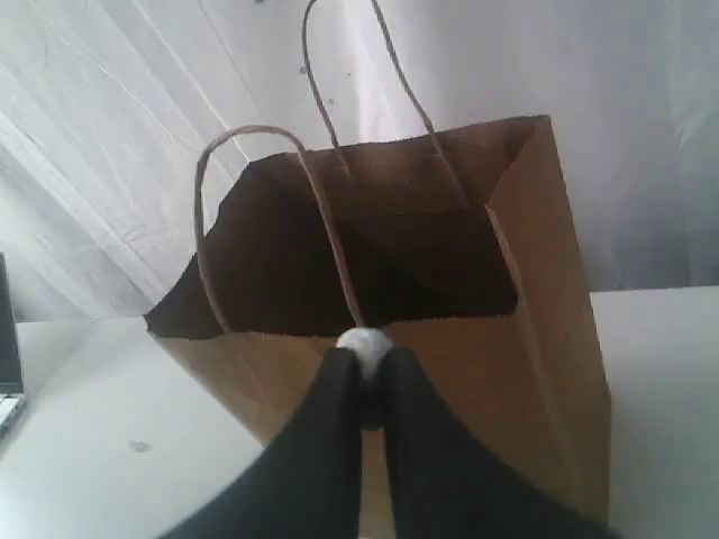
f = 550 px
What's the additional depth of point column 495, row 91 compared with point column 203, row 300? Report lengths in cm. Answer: 18.3
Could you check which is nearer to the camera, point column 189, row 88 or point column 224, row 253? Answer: point column 224, row 253
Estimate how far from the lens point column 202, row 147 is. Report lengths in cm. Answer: 70.0
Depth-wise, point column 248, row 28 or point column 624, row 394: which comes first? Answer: point column 624, row 394
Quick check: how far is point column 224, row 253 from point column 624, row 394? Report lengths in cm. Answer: 32.8
